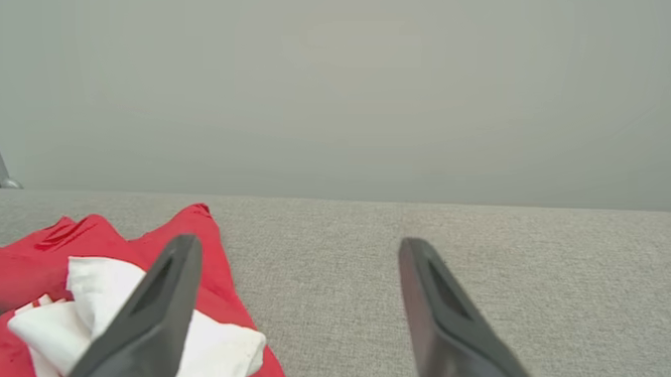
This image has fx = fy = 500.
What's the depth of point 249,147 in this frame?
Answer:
The camera is 69.3 cm from point 249,147.
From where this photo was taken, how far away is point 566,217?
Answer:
Estimated at 44.0 cm.
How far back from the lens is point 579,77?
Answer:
The depth is 57.6 cm.
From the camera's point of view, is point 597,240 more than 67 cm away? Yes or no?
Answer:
No.
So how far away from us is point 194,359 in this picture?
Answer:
18.6 cm from the camera.
